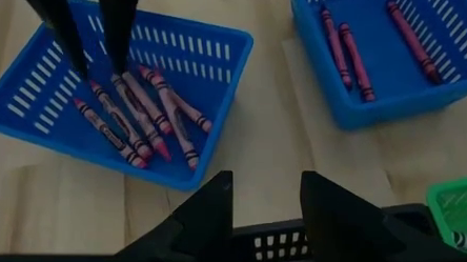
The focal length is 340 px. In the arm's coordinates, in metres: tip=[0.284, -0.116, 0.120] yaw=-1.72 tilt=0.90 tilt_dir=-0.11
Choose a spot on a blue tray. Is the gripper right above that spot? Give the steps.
Blue tray: at (198, 52)
Where the gripper would land: (267, 250)
Gap right in the picture ≈ -0.046 m
Gap up in the picture ≈ 0.139 m
Picture right, in the arm's axes = (cos(yaw), sin(yaw)) = (cos(-1.72), sin(-1.72)) = (-0.149, -0.989)
Picture up, in the arm's axes = (-sin(yaw), cos(yaw)) = (0.989, -0.149)
Move = gap right × picture right + gap up × picture up = -0.046 × (-0.149, -0.989) + 0.139 × (0.989, -0.149) = (0.144, 0.025) m
Goal = tip + move = (0.284, -0.116) + (0.144, 0.025) = (0.428, -0.091) m
Length of the move = √(0.144² + 0.025²) = 0.146 m
Lined up (within 0.02 m)? 0.146 ≥ 0.02, so no
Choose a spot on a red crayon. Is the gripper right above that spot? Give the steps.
Red crayon: at (345, 31)
Where the gripper would land: (267, 250)
Gap right in the picture ≈ 0.071 m
Gap up in the picture ≈ 0.179 m
Picture right, in the arm's axes = (cos(yaw), sin(yaw)) = (cos(-1.72), sin(-1.72)) = (-0.149, -0.989)
Picture up, in the arm's axes = (-sin(yaw), cos(yaw)) = (0.989, -0.149)
Move = gap right × picture right + gap up × picture up = 0.071 × (-0.149, -0.989) + 0.179 × (0.989, -0.149) = (0.166, -0.097) m
Goal = tip + move = (0.284, -0.116) + (0.166, -0.097) = (0.450, -0.213) m
Length of the move = √(0.166² + (-0.097)²) = 0.192 m
Lined up (within 0.02 m)? 0.192 ≥ 0.02, so no
